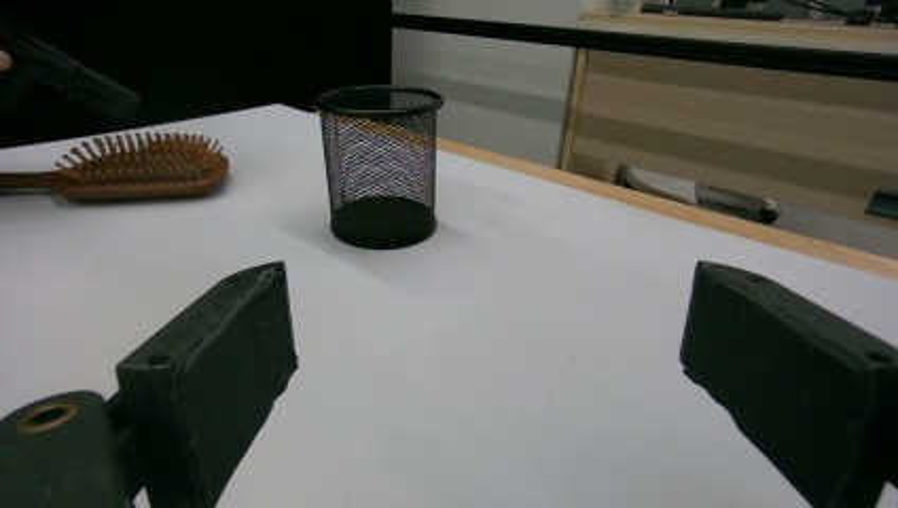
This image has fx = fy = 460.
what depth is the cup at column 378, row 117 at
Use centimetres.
It's about 29 centimetres away.
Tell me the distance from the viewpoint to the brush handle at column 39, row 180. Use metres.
Around 0.39 metres.
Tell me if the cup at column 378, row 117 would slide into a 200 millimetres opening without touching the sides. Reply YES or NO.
YES
